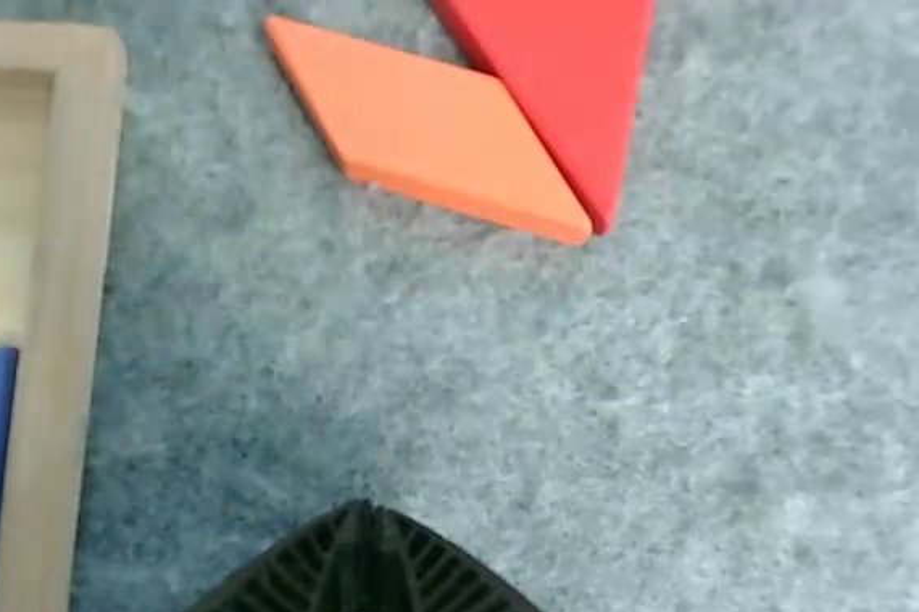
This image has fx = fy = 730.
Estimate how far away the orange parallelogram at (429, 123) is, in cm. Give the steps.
Physical size: about 2.6 cm
Opposite edges: (408, 195), (448, 64)
Apparent size = sqrt((448 - 408)^2 + (195 - 64)^2) = 137 px
Depth = focal length * physical size / apparent size = 730 * 2.6 / 137 = 13.9 cm
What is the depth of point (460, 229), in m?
0.144
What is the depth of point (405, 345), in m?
0.140
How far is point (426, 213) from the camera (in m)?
0.144
